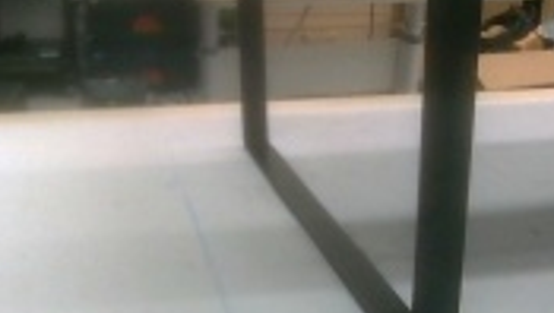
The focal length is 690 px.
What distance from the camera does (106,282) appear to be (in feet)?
0.838

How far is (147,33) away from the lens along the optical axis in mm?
2438

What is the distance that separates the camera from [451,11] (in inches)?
7.02

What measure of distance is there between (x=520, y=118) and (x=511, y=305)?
0.236m

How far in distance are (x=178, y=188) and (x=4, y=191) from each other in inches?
3.37

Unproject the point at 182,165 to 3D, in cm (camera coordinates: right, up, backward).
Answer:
(-5.2, -0.5, -36.8)

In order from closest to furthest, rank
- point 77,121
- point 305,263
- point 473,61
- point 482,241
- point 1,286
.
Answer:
point 473,61 < point 1,286 < point 305,263 < point 482,241 < point 77,121

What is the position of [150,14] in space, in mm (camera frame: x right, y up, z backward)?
(-460, 513, -2432)

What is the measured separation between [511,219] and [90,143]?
0.228m

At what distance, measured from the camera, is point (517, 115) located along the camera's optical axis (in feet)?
1.551

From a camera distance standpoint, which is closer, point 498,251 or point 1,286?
point 1,286

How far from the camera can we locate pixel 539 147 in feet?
1.356

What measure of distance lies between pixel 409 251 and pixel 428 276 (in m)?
0.088

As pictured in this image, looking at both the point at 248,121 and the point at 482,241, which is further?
the point at 248,121

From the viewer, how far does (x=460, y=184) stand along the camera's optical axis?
193mm

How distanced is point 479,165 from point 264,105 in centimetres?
12.1

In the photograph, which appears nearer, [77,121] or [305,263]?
[305,263]

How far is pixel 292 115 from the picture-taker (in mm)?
451

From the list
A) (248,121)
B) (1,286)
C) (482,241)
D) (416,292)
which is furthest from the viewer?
(248,121)

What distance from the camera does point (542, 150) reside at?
410 mm

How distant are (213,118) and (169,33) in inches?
79.83

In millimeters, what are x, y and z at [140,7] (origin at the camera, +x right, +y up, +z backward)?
(-495, 538, -2437)

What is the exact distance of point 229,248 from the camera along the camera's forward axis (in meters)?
0.284
